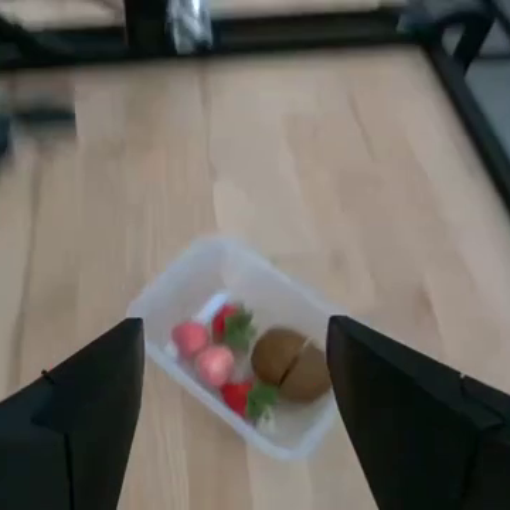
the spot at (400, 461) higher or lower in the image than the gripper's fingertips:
Lower
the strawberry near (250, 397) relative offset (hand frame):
Right by 3.4cm, then down by 16.6cm, then forward by 19.3cm
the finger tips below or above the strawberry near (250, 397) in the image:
Above
